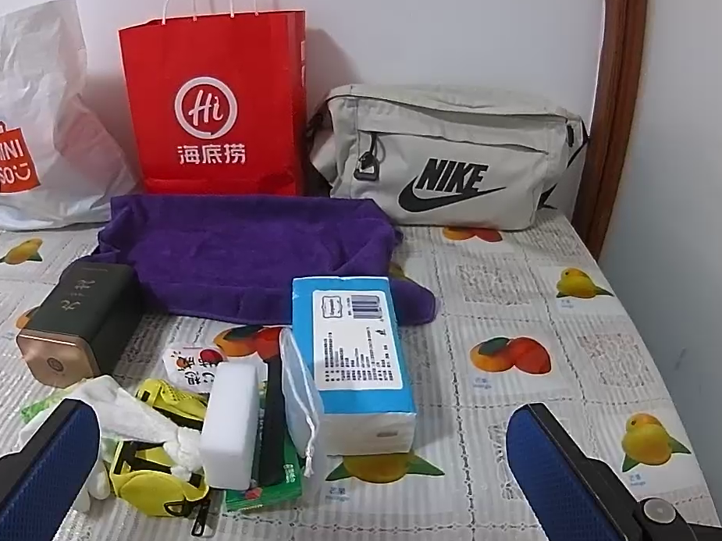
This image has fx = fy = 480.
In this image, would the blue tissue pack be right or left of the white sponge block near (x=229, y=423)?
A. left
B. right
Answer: B
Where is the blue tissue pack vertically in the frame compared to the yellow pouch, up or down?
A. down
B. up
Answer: B
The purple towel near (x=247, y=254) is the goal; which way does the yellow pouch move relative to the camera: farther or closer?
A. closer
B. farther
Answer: B
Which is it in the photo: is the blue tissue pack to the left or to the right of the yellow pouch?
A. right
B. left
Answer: A
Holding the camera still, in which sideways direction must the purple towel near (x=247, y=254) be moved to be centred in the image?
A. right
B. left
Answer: A
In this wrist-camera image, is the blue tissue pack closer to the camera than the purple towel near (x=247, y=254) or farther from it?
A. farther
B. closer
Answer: B
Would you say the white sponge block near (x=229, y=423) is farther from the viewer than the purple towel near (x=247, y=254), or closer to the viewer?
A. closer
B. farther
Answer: A
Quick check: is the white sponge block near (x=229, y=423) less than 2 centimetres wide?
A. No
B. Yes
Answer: A
